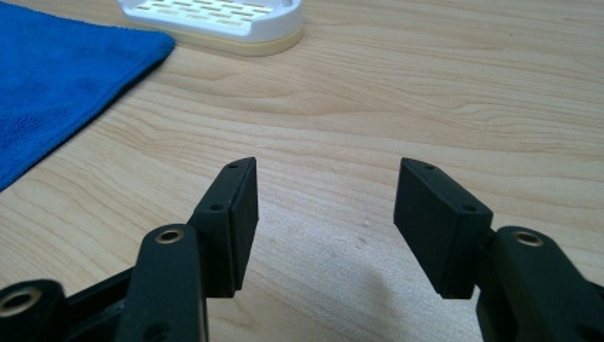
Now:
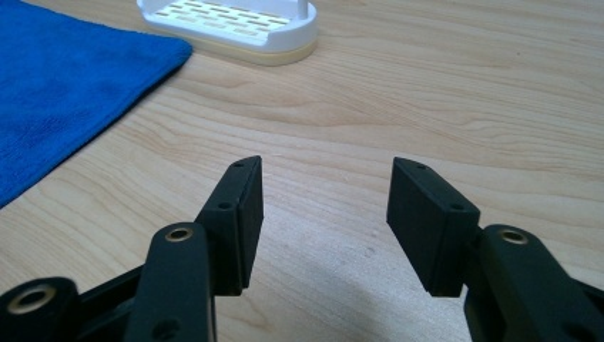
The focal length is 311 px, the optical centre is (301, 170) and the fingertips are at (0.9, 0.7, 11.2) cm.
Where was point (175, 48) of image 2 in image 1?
[156, 42]
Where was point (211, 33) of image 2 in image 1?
[193, 25]
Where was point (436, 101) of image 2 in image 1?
[427, 86]
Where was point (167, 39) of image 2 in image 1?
[148, 33]
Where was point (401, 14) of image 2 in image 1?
[388, 0]
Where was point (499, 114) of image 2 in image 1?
[493, 97]
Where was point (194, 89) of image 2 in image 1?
[177, 82]
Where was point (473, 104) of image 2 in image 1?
[466, 87]
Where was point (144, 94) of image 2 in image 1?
[124, 90]
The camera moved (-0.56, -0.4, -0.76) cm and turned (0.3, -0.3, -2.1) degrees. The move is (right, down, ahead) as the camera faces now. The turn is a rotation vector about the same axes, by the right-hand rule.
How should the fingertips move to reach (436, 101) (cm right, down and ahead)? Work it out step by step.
Match in image 1: (427, 86)
Lens distortion: small
Corrected for the turn = (427, 86) rotated by (-0.3, 0.3, 2.1) degrees = (432, 92)
Parallax in y = 92 - 101 = -9 px, too small to triangulate
Depth ≈ 20.3 cm
Right of the camera = (x - centre x) × depth / focal length = (436 - 301) × 20.3 / 311 = 8.8 cm
Down from the camera = (y - centre y) × depth / focal length = (101 - 170) × 20.3 / 311 = -4.5 cm
From the fingertips = (right, down, depth) - fingertips = (8.8, -4.5, 20.3) - (0.9, 0.7, 11.2) = (7.9, -5.2, 9.1) cm
Is that point where the fingertips would close? no
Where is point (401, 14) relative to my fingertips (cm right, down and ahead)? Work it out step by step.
Match in image 1: (388, 0)
Lens distortion: small
Corrected for the turn = (388, 0) rotated by (-0.3, 0.3, 2.1) degrees = (396, 5)
Parallax in y = 5 - 14 = -9 px, too small to triangulate
Depth ≈ 28.4 cm
Right of the camera ≈ 9.2 cm
Down from the camera ≈ -14.4 cm
From the fingertips = (right, down, depth) - fingertips = (9.2, -14.4, 28.4) - (0.9, 0.7, 11.2) = (8.3, -15.1, 17.2) cm
Is that point where the fingertips would close? no
